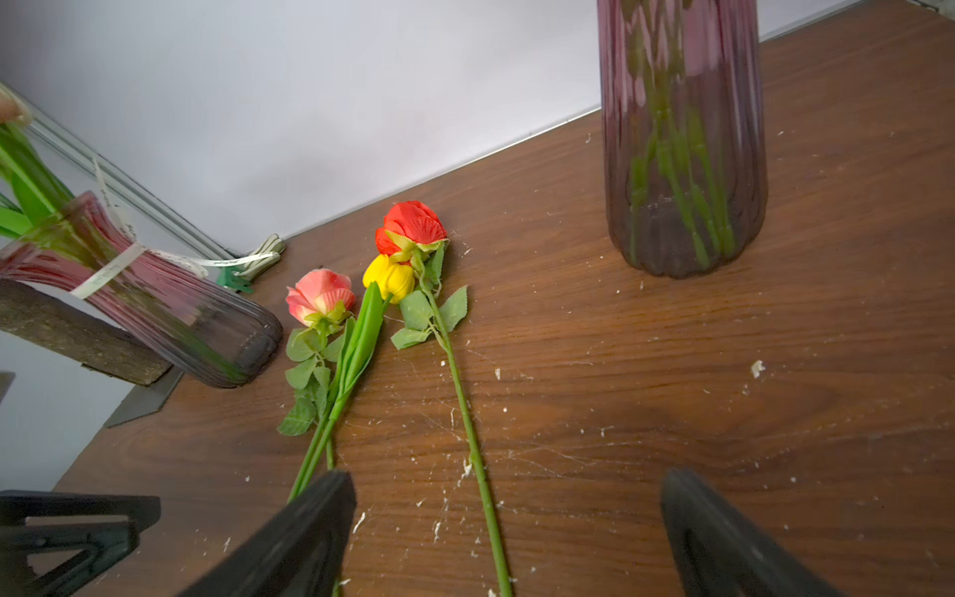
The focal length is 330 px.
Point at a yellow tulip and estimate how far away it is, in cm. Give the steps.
Pixel: (393, 276)
Opposite edges: (369, 265), (411, 291)
Size in pixels = sqrt((411 - 369)**2 + (291 - 265)**2) = 49 px
Actual size ~ 5.8 cm
Depth = focal length * actual size / size in pixels = 330 * 5.8 / 49 = 39.1 cm
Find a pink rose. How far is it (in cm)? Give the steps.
Pixel: (323, 289)
Opposite edges: (310, 272), (327, 315)
Size in pixels = sqrt((327 - 310)**2 + (315 - 272)**2) = 46 px
Actual size ~ 5.3 cm
Depth = focal length * actual size / size in pixels = 330 * 5.3 / 46 = 38.0 cm
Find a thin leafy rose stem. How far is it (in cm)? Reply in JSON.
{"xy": [439, 320], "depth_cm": 32.3}
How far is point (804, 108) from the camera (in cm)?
29.0
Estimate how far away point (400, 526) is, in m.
0.230
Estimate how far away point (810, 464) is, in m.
0.158
